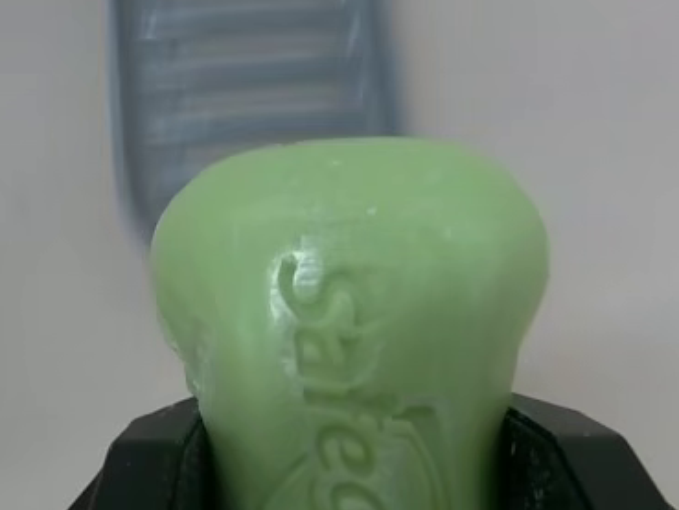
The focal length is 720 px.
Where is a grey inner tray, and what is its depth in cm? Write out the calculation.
Position in the image: (247, 23)
Opposite edges: (113, 80), (390, 59)
Apparent size = sqrt((390 - 113)**2 + (80 - 59)**2) = 278 px
Physical size ~ 5.7 cm
Distance = focal length * physical size / apparent size = 720 * 5.7 / 278 = 14.8 cm
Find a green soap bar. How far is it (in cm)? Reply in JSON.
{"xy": [350, 288], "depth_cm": 7.6}
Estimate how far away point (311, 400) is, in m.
0.077
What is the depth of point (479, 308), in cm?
7.9
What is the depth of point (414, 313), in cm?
7.6
